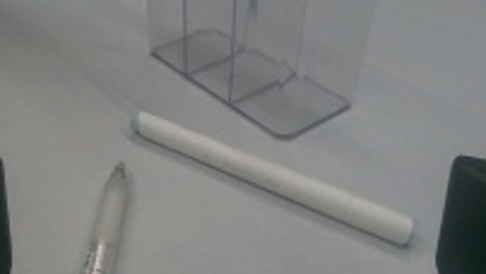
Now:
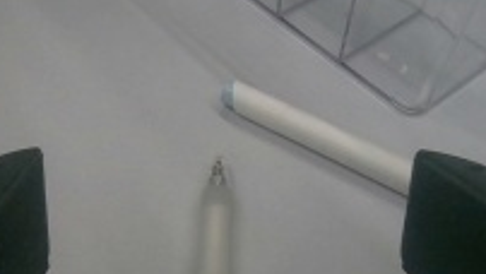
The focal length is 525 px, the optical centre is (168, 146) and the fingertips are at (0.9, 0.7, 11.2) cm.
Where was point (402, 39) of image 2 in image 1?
[279, 91]
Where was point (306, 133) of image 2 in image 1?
[192, 145]
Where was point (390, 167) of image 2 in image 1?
[257, 167]
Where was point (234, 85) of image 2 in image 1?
[140, 114]
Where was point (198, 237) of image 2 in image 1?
[97, 213]
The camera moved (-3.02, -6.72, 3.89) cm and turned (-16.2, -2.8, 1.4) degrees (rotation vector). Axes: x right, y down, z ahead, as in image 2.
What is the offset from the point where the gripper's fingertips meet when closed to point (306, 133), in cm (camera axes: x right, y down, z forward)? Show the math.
In image 1: (192, 145)
Lens distortion: small
With the camera's turn undone = (192, 145) rotated by (16.2, 2.8, -1.4) degrees = (218, -9)
Parallax in y = -9 - 133 = -142 px
Pixels from centre = -9 - 146 = -155 px
Depth = (focal length * move down - pixels from centre * move ahead) / parallax = (525 * (-6.72) - (-155) * 3.89) / (-142) = (-3528 - (-602.95)) / (-142) = -2925.05 / (-142) = 20.6 cm
Right of the camera = (x - centre x) * depth / focal length = (306 - 168) * 20.6 / 525 = 5.4 cm
Down from the camera = (y - centre y) * depth / focal length = (133 - 146) * 20.6 / 525 = -0.5 cm
Offset = (right, down, depth) - fingertips = (5.4, -0.5, 20.6) - (0.9, 0.7, 11.2) = (4.5, -1.2, 9.4) cm
Is that point where the fingertips would close? no
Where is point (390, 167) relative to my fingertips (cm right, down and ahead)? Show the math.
In image 1: (257, 167)
Lens distortion: small
With the camera's turn undone = (257, 167) rotated by (16.2, 2.8, -1.4) degrees = (286, 13)
Parallax in y = 13 - 167 = -154 px
Pixels from centre = 13 - 146 = -133 px
Depth = (focal length * move down - pixels from centre * move ahead) / parallax = (525 * (-6.72) - (-133) * 3.89) / (-154) = (-3528 - (-517.37)) / (-154) = -3010.63 / (-154) = 19.5 cm
Right of the camera = (x - centre x) * depth / focal length = (390 - 168) * 19.5 / 525 = 8.2 cm
Down from the camera = (y - centre y) * depth / focal length = (167 - 146) * 19.5 / 525 = 0.8 cm
Offset = (right, down, depth) - fingertips = (8.2, 0.8, 19.5) - (0.9, 0.7, 11.2) = (7.3, 0.1, 8.3) cm
Is that point where the fingertips would close? no
